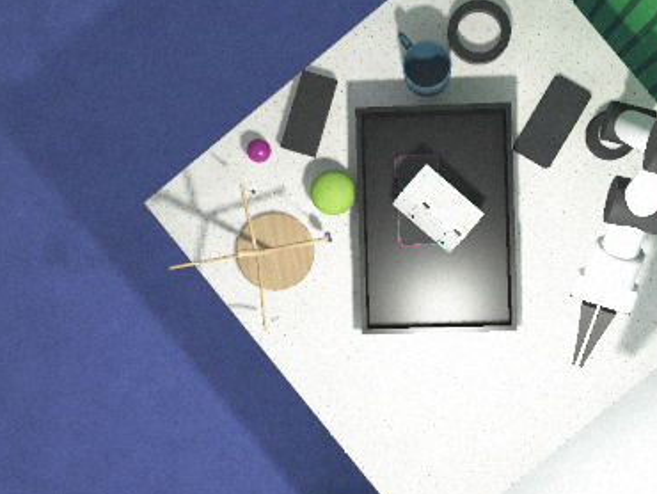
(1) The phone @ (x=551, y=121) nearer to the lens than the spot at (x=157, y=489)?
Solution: yes
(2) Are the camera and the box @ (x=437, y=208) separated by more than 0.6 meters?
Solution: yes
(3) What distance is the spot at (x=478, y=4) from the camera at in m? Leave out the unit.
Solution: 1.53
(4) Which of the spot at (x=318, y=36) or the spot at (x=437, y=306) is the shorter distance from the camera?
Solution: spot at (x=437, y=306)
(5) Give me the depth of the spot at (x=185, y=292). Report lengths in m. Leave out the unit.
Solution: 2.29
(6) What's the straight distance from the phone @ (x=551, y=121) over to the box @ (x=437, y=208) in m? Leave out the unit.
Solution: 0.26
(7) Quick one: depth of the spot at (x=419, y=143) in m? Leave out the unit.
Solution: 1.56
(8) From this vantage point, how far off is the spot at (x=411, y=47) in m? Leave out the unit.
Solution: 1.49
